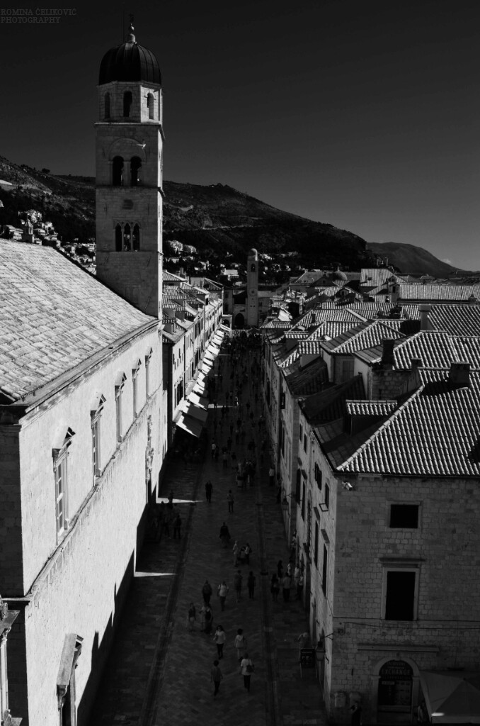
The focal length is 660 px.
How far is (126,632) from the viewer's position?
23766 millimetres

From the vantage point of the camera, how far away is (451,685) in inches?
681

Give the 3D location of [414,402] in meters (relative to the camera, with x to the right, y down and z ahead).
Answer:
(5.19, 1.17, 19.73)

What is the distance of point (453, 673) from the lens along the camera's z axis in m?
17.8

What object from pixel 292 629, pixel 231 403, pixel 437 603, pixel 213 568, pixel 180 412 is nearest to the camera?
pixel 437 603

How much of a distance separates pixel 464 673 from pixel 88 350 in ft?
45.6

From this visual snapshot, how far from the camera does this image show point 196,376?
204 ft

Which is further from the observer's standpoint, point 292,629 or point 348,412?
point 292,629

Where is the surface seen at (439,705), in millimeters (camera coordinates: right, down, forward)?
(5040, 8638, 16766)

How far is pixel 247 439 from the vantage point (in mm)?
50875

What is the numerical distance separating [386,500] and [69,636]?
880cm

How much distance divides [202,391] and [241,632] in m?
38.6

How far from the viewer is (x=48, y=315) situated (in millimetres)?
20344

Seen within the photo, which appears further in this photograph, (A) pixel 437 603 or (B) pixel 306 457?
(B) pixel 306 457

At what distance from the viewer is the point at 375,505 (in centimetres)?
1784

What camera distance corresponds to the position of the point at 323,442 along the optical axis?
21109mm

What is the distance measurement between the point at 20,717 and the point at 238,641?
398 inches

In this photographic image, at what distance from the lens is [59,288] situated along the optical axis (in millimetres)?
25188

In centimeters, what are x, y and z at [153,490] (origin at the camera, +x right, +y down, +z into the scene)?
(-465, 687, 3584)

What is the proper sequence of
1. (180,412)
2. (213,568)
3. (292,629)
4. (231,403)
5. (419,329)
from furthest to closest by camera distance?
(231,403)
(180,412)
(419,329)
(213,568)
(292,629)

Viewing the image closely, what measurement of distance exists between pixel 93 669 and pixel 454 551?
10803mm

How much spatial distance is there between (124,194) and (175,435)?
17.7 meters
